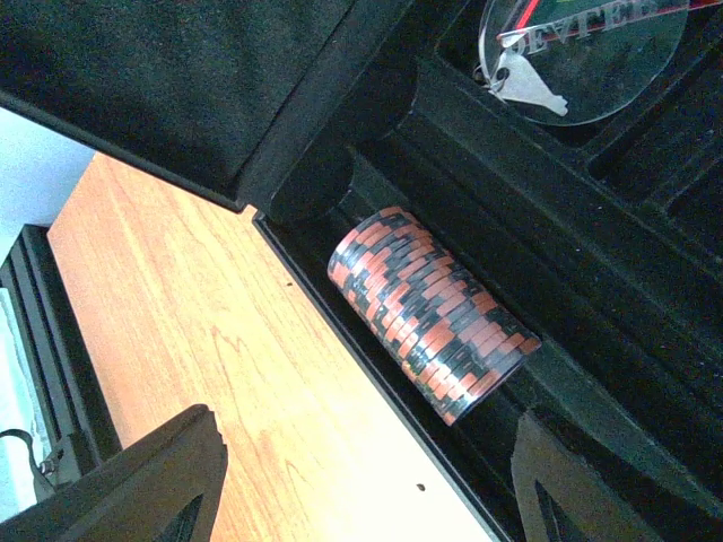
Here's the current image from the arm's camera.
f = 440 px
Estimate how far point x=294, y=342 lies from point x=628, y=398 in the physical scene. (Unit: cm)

Close to 14.4 centimetres.

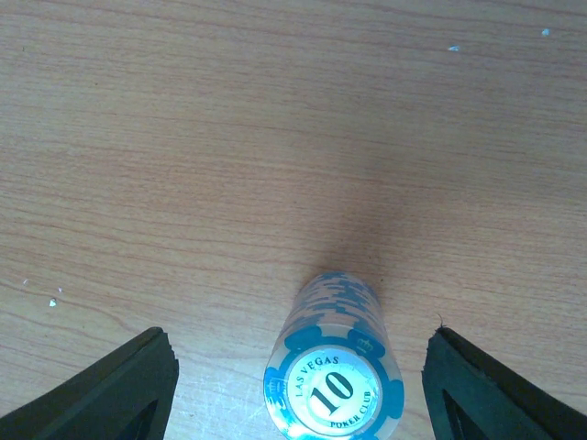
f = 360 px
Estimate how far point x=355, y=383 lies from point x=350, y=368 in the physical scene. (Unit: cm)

Close to 0.5 centimetres.

